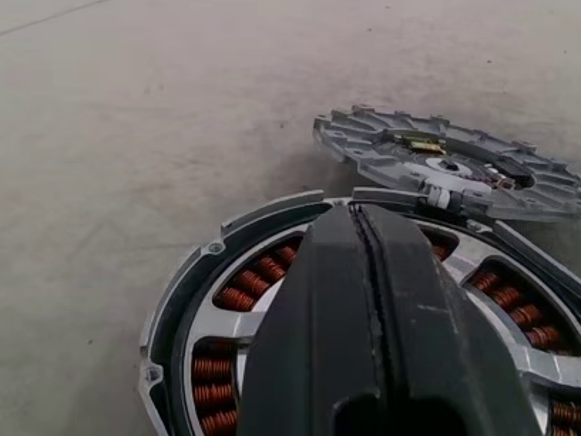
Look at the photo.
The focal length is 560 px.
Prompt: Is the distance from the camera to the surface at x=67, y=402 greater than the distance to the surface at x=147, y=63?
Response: No

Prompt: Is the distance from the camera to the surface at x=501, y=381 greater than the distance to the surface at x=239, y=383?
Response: No

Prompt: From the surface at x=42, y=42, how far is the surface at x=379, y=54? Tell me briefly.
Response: approx 16.7 cm

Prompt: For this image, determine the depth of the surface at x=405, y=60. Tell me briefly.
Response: About 27.4 cm from the camera.

